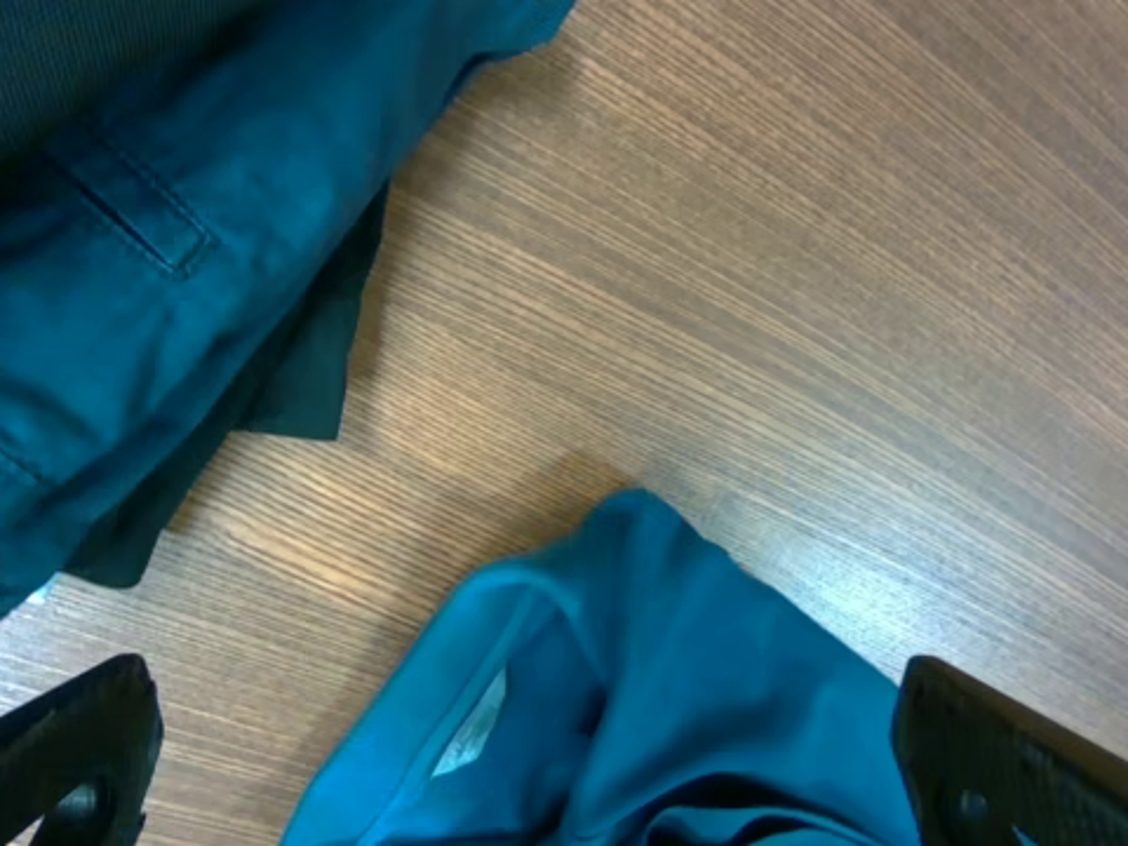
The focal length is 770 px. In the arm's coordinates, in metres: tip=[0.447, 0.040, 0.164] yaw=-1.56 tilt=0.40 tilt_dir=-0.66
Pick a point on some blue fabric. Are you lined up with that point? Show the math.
Blue fabric: at (689, 729)
Spot straight below the gripper: (401, 447)
Error right in the picture ≈ 0.080 m
Error up in the picture ≈ -0.079 m
Picture right, in the arm's axes = (cos(yaw), sin(yaw)) = (cos(-1.56), sin(-1.56)) = (0.011, -1.000)
Picture up, in the arm's axes = (-sin(yaw), cos(yaw)) = (1.000, 0.011)
Move = error right × picture right + error up × picture up = 0.080 × (0.011, -1.000) + (-0.079) × (1.000, 0.011) = (-0.078, -0.081) m
New position = tip + move = (0.447, 0.040) + (-0.078, -0.081) = (0.369, -0.041) m
Length of the move = √((-0.078)² + (-0.081)²) = 0.112 m
Lined up (within 0.02 m)? 0.112 ≥ 0.02, so no
